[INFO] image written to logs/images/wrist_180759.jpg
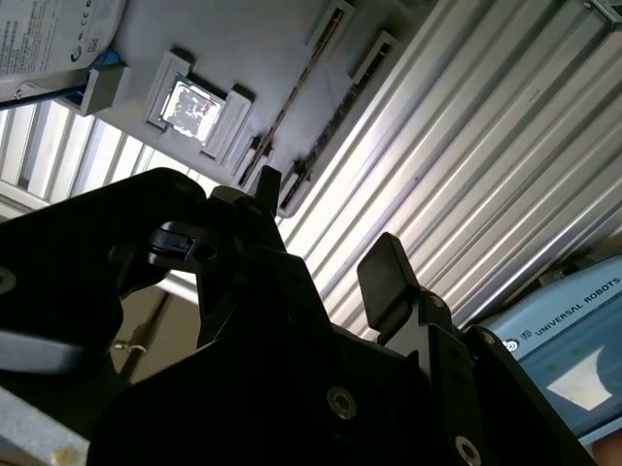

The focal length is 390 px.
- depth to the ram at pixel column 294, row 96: 10.8 in
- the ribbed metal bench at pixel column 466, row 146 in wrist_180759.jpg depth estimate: 11.7 in
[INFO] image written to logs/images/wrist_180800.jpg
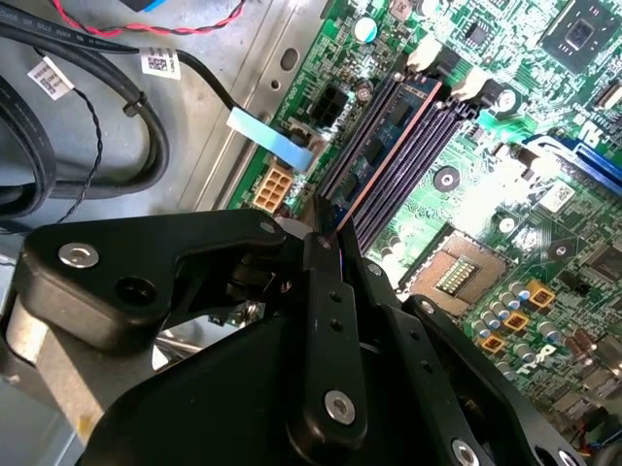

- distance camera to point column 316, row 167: 6.6 in
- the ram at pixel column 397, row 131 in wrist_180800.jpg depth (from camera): 6.2 in
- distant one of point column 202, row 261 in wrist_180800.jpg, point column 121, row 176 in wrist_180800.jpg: point column 121, row 176 in wrist_180800.jpg
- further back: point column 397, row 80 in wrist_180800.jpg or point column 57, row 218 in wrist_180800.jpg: point column 57, row 218 in wrist_180800.jpg
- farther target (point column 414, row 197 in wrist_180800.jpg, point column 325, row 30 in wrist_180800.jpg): point column 414, row 197 in wrist_180800.jpg
